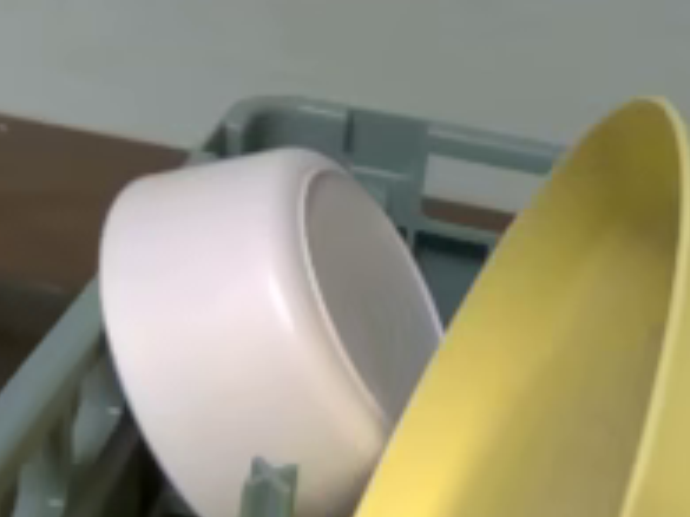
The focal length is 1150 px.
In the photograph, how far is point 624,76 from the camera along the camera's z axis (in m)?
0.579

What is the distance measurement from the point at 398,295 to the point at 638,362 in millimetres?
118

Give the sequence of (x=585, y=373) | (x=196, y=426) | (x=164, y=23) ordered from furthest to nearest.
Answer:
(x=164, y=23) → (x=196, y=426) → (x=585, y=373)

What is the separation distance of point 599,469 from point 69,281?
312 mm

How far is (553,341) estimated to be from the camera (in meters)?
0.249

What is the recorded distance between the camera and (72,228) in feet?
1.741

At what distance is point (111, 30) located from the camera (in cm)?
61.3

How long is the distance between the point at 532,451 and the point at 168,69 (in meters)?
0.416

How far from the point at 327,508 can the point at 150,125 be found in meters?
0.387

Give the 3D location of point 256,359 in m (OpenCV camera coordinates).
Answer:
(-0.020, 0.024, 0.273)

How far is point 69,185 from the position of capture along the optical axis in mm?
572

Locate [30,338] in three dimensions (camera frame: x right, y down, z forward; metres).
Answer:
(-0.118, 0.031, 0.445)

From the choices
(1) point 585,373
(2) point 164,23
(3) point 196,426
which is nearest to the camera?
(1) point 585,373

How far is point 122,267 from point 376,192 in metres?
0.160

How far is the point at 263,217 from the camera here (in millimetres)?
286

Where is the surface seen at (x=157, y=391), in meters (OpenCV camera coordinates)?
(-0.043, 0.032, 0.273)

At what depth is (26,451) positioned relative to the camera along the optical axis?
24.2 cm

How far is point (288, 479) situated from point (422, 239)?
0.202 meters

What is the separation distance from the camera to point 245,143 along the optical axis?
0.404 metres

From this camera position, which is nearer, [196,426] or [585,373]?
[585,373]

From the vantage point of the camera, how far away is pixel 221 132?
39.5 centimetres

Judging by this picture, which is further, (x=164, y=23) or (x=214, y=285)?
(x=164, y=23)
